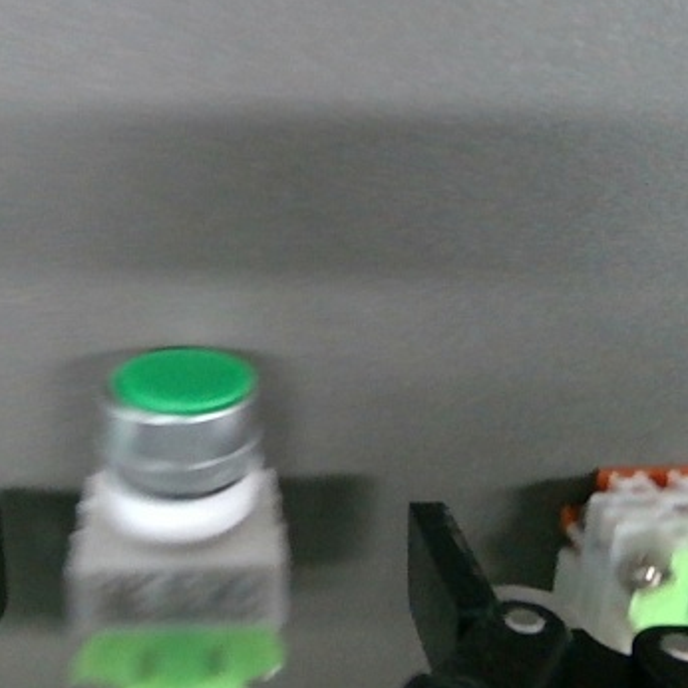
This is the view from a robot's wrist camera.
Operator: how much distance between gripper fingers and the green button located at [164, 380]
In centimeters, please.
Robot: 5.0
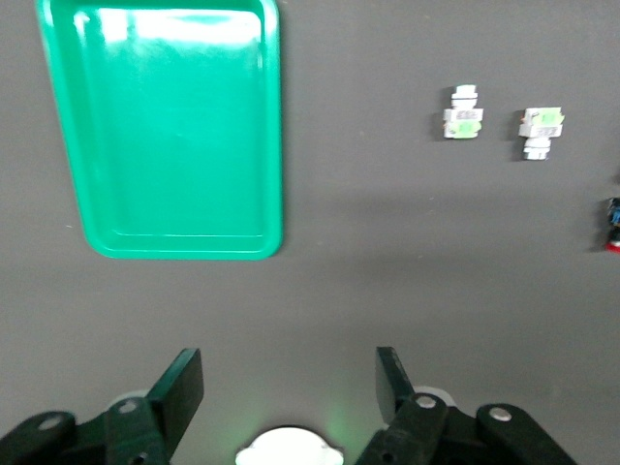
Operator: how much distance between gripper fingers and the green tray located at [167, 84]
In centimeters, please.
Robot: 42.7
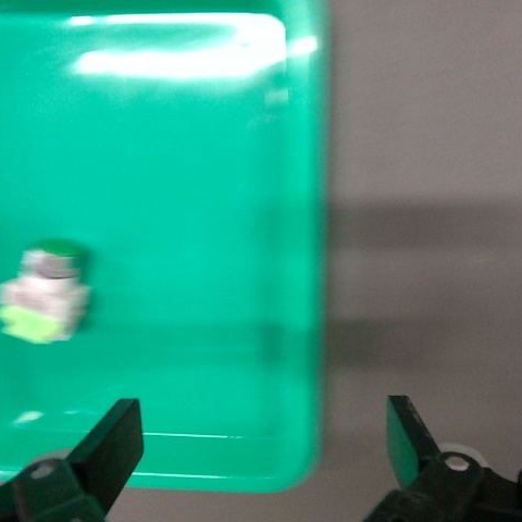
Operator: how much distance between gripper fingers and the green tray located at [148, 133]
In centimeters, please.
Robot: 18.4
